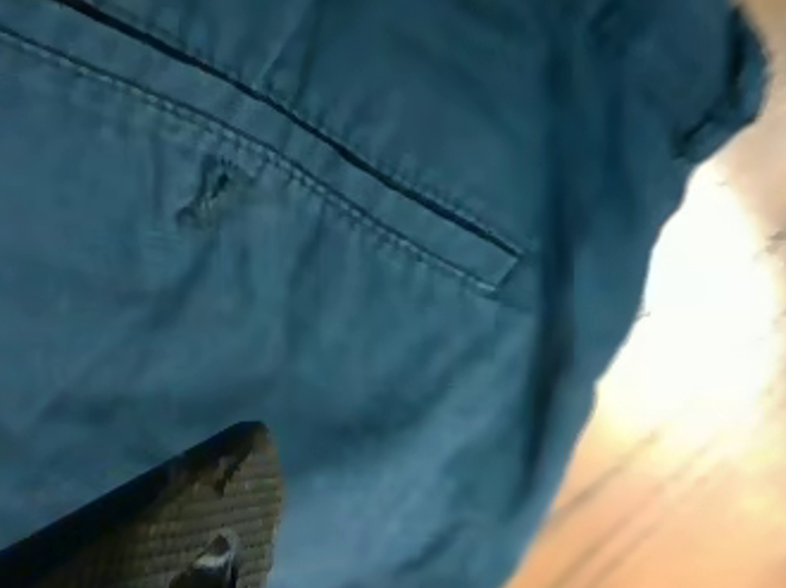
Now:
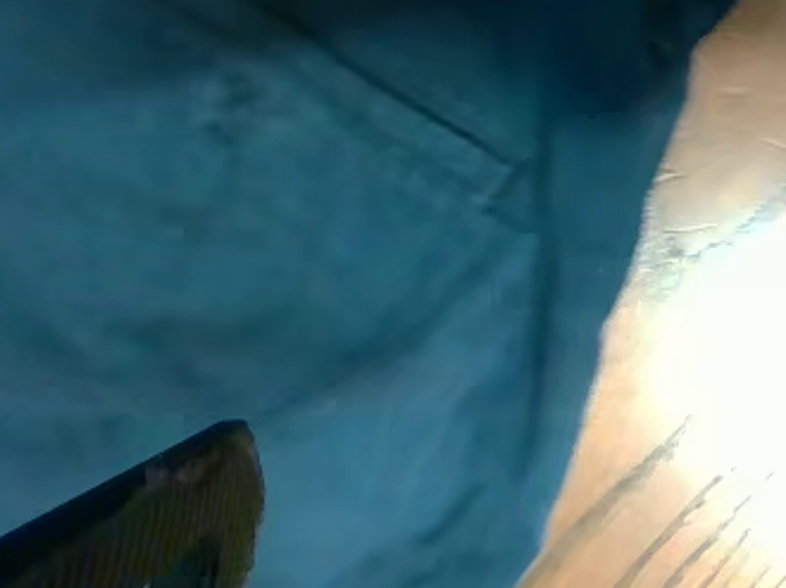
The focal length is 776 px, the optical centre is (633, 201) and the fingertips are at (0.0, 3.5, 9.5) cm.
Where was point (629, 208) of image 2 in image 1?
[631, 297]
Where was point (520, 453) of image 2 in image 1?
[508, 500]
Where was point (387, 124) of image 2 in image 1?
[393, 219]
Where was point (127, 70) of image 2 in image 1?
[88, 155]
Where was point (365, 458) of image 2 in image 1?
[351, 514]
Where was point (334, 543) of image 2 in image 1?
[317, 577]
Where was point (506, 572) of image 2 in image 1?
out of view
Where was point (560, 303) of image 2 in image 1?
[565, 381]
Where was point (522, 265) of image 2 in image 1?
[521, 341]
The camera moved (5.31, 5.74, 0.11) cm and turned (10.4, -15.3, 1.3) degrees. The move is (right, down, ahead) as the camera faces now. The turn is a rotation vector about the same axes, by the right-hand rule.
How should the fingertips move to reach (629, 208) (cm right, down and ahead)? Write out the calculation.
In image 1: (631, 297)
Lens distortion: small
Corrected for the turn = (631, 297) rotated by (-10.4, 15.3, -1.3) degrees = (852, 450)
Shift in y = 450 - 208 = 242 px
Pixels from centre = 450 - 201 = 249 px
Depth = (focal length * move down - pixels from centre * move ahead) / shift = (776 * 5.74 - 249 * 0.11) / 242 = (4454.24 - 27.39) / 242 = 4426.85 / 242 = 18.3 cm
Right of the camera = (x - centre x) * depth / focal length = (629 - 633) * 18.3 / 776 = -0.1 cm
Down from the camera = (y - centre y) * depth / focal length = (208 - 201) * 18.3 / 776 = 0.2 cm
From the fingertips = (right, down, depth) - fingertips = (-0.1, 0.2, 18.3) - (0.0, 3.5, 9.5) = (-0.1, -3.3, 8.8) cm
Would closing now pinch that exact spot? no
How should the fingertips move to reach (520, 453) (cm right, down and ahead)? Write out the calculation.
In image 1: (508, 500)
Lens distortion: small
Corrected for the turn = (508, 500) rotated by (-10.4, 15.3, -1.3) degrees = (724, 675)
Shift in y = 675 - 453 = 222 px
Pixels from centre = 675 - 201 = 474 px
Depth = (focal length * move down - pixels from centre * move ahead) / shift = (776 * 5.74 - 474 * 0.11) / 222 = (4454.24 - 52.14) / 222 = 4402.1 / 222 = 19.8 cm
Right of the camera = (x - centre x) * depth / focal length = (520 - 633) * 19.8 / 776 = -2.9 cm
Down from the camera = (y - centre y) * depth / focal length = (453 - 201) * 19.8 / 776 = 6.4 cm
From the fingertips = (right, down, depth) - fingertips = (-2.9, 6.4, 19.8) - (0.0, 3.5, 9.5) = (-2.9, 2.9, 10.3) cm
Would closing now pinch that exact spot? no
